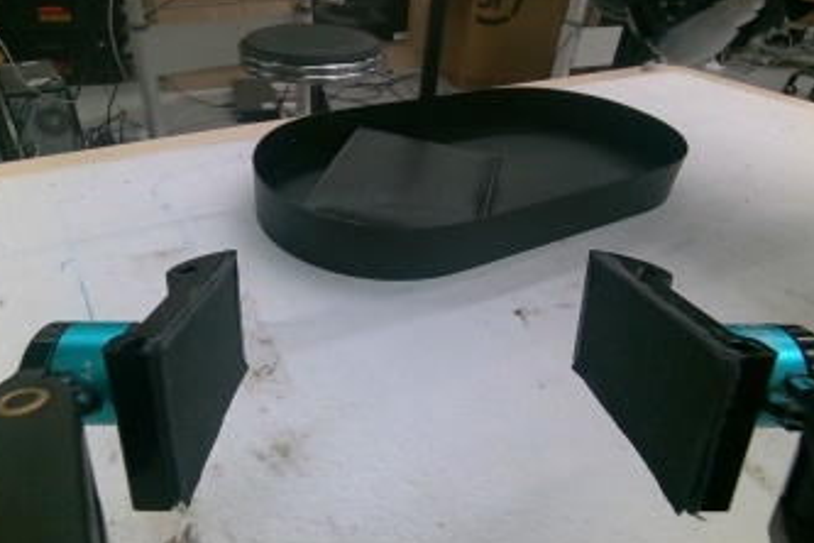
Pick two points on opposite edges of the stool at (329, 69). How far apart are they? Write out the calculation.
True size ≈ 27.9 cm
Edges: (248, 69), (380, 69)
Size in the image = 380 - 248 = 132 px
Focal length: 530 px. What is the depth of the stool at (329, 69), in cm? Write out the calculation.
Distance = focal length · true size / size in the image = 530 · 27.9 / 132 = 112.0 cm
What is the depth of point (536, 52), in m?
2.553
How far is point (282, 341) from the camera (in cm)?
22.4
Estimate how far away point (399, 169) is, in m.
0.329
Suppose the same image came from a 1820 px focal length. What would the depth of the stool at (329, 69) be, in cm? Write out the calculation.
Distance = focal length · true size / size in the image = 1820 · 27.9 / 132 = 384.7 cm
